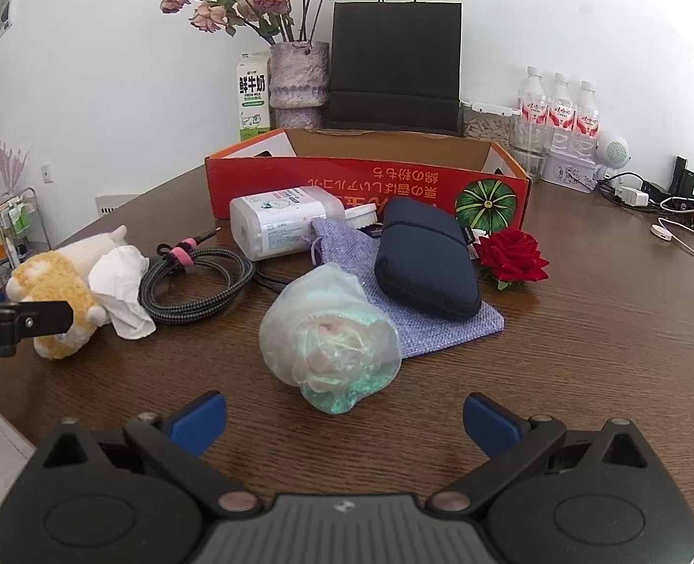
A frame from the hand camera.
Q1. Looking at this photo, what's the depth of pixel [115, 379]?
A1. About 7.2 in from the camera.

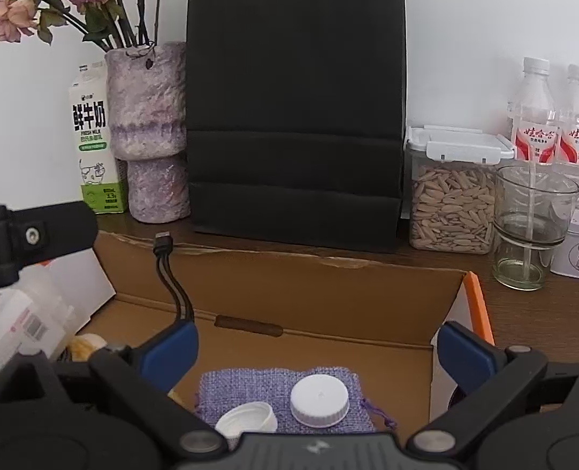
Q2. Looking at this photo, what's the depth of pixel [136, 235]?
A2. About 19.8 in from the camera.

